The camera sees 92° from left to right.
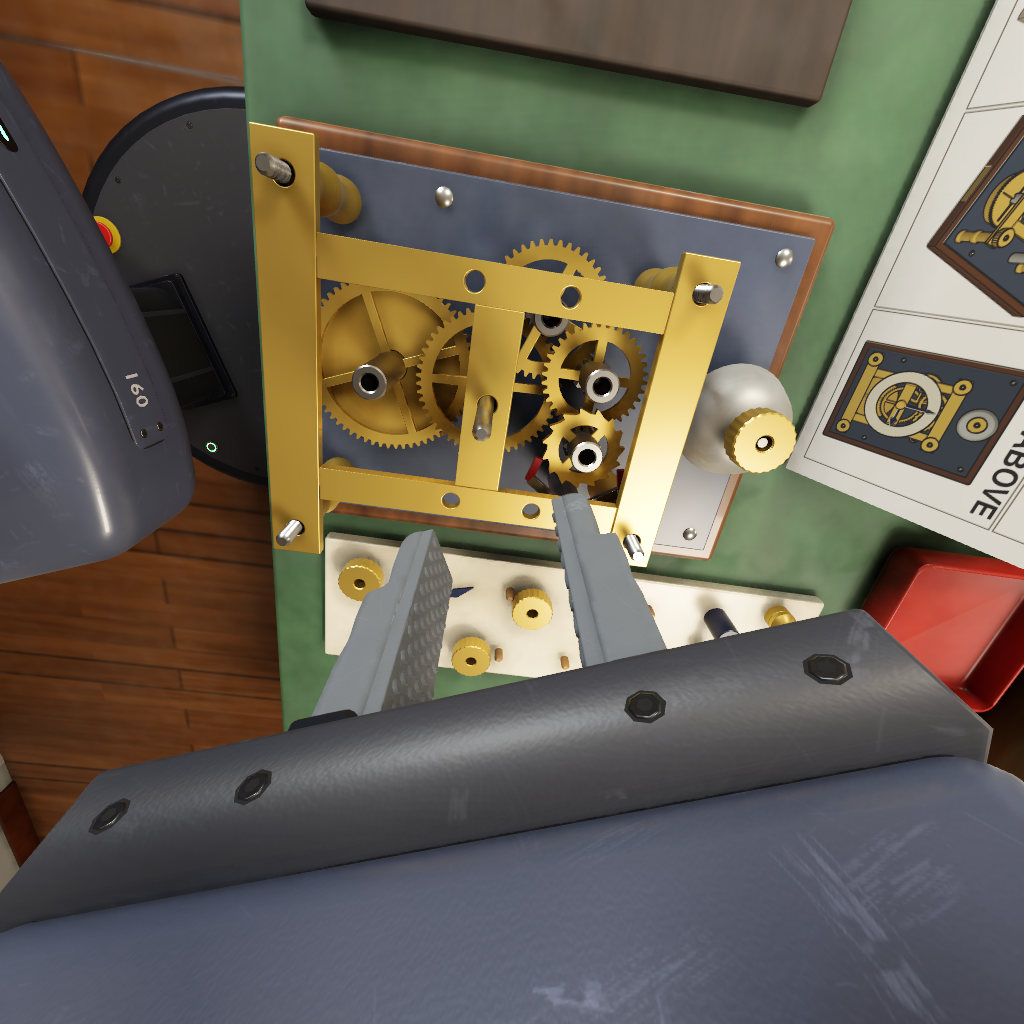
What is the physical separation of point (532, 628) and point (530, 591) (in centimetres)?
2.5

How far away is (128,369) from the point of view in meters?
0.245

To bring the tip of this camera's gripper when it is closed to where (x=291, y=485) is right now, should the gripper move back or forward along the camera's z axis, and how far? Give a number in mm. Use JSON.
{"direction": "forward", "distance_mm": 47}

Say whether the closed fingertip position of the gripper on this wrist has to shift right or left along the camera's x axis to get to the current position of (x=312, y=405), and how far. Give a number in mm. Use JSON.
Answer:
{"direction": "left", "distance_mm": 73}

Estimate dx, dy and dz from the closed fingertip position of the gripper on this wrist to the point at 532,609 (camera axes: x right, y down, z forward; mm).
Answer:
(17, 54, 165)

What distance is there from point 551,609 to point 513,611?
0.024 m

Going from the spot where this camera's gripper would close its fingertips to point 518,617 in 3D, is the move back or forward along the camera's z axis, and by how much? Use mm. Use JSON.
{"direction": "forward", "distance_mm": 155}

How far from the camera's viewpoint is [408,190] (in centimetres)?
21.4

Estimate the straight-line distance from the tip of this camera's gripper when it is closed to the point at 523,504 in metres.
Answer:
0.054

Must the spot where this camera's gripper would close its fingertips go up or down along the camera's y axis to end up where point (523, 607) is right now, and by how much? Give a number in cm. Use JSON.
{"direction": "down", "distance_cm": 5.0}

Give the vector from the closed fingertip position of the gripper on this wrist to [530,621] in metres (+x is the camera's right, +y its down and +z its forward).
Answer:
(0.015, 0.060, 0.157)

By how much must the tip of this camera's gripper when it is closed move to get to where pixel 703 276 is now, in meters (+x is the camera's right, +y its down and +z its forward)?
(0.070, -0.091, 0.016)

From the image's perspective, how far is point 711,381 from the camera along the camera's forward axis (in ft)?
0.716

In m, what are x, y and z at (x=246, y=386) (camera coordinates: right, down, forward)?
(-0.432, -0.204, 0.806)

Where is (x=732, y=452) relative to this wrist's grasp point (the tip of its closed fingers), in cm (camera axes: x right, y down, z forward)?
(9.4, -3.3, 4.7)

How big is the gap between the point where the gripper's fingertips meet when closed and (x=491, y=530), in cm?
13.4

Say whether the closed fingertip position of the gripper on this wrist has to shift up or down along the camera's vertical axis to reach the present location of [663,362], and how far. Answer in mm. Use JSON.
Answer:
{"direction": "up", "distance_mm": 65}

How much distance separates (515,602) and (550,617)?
0.96 inches

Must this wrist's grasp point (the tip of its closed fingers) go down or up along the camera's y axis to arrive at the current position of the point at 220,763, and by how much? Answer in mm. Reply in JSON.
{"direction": "down", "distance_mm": 26}

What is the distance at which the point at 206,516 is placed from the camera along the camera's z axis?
1.185 meters
